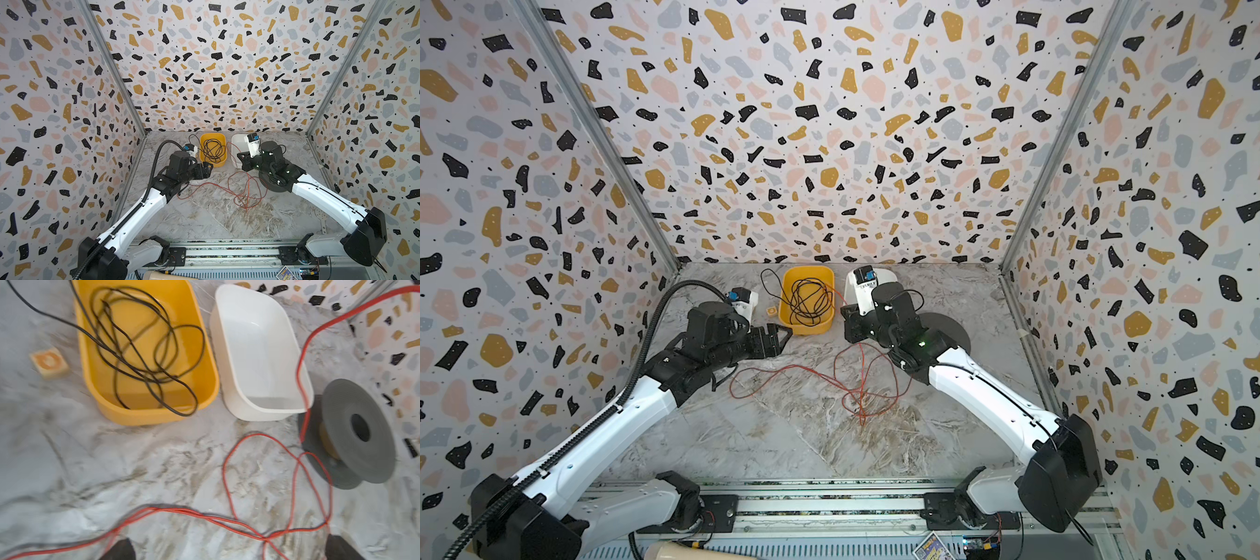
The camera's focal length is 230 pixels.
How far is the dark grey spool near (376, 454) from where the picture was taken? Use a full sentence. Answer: Looking through the camera, the dark grey spool near (376, 454) is about 43.0cm away.
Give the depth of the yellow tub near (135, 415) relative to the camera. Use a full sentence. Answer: The camera depth at the yellow tub near (135, 415) is 25.7cm.
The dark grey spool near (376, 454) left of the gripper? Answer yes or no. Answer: no
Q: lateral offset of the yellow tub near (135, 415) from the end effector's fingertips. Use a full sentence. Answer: Seen from the wrist camera, the yellow tub near (135, 415) is offset from the fingertips by 10.4cm left.
